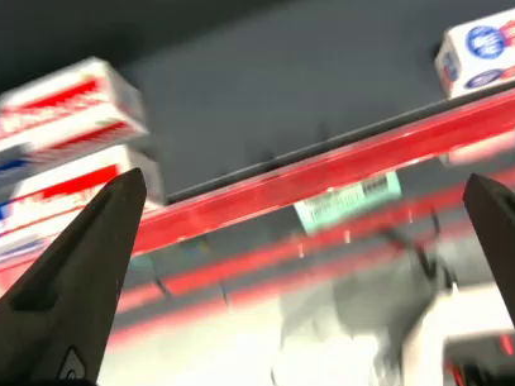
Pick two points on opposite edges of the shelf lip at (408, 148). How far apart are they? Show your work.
Real size: about 3.1 cm
Edge pixels: (401, 126), (413, 162)
Size in the image = sqrt((413 - 401)^2 + (162 - 126)^2) = 38 px
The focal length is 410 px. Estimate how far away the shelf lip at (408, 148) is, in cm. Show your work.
Depth = focal length * real size / size in the image = 410 * 3.1 / 38 = 33.4 cm
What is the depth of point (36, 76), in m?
0.37
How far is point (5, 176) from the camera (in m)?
0.32
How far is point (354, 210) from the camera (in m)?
0.69
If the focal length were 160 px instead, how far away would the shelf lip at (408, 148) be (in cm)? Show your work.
Depth = focal length * real size / size in the image = 160 * 3.1 / 38 = 13.1 cm
